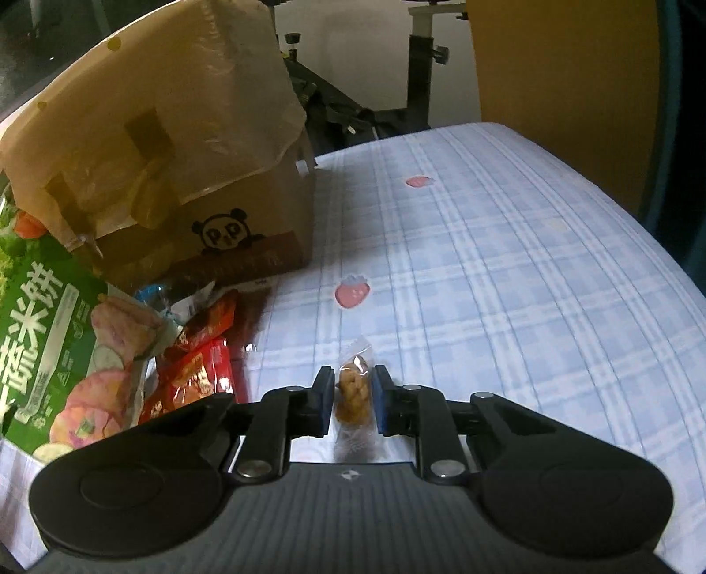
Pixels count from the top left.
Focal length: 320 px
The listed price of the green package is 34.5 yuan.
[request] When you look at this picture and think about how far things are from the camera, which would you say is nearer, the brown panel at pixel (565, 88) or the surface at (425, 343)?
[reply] surface at (425, 343)
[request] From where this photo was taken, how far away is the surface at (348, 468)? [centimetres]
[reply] 5.7
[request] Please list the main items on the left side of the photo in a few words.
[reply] Cardboard box, green package, red packets
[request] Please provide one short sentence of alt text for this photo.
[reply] A black gripper holds a small clear-wrapped snack above a blue checked cloth, beside a cardboard box and colourful packages.
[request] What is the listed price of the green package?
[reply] The listed price of the green package is 34.5 yuan.
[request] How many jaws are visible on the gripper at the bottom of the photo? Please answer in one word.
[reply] Two
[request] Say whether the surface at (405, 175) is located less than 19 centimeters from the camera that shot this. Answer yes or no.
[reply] no
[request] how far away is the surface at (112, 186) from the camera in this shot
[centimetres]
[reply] 19.1
